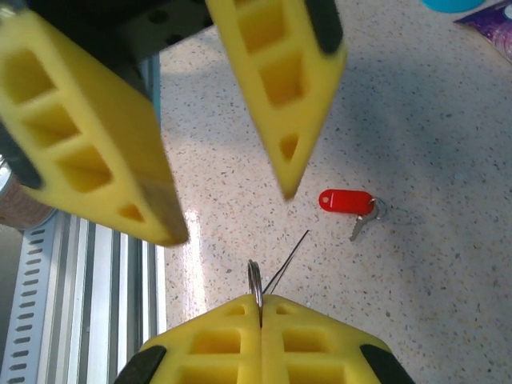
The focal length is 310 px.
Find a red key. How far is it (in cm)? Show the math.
Position in the image: (334, 200)
Endpoints: (318, 199), (373, 204)
Span in the image = sqrt((373 - 318)^2 + (204 - 199)^2) = 55 px
True span ≈ 4.8 cm
Depth = focal length * true span / span in the image = 310 * 4.8 / 55 = 27.1 cm
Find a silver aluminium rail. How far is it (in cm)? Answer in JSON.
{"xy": [90, 300], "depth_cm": 30.2}
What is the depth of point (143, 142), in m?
0.097
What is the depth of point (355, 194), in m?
0.283
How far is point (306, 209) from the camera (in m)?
0.292
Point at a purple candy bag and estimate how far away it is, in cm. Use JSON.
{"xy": [491, 22], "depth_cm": 30.9}
